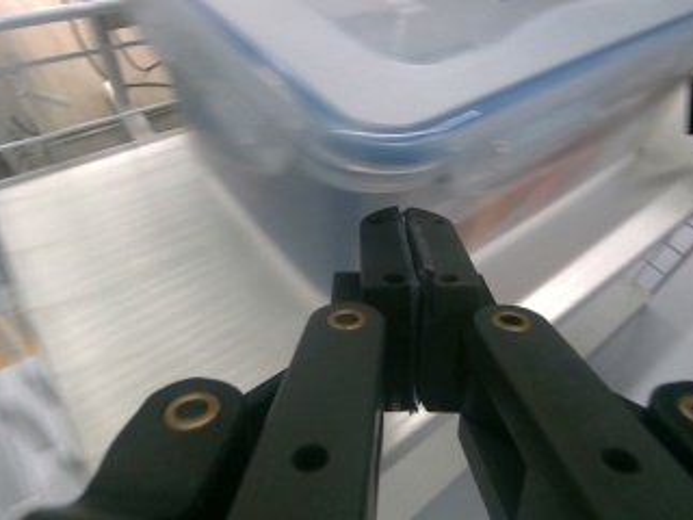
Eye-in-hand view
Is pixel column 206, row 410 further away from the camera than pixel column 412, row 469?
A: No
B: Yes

A

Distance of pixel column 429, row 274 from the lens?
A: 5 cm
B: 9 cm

B

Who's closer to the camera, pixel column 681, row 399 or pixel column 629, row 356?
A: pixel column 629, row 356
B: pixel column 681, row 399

B

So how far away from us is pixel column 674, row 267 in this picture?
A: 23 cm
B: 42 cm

B

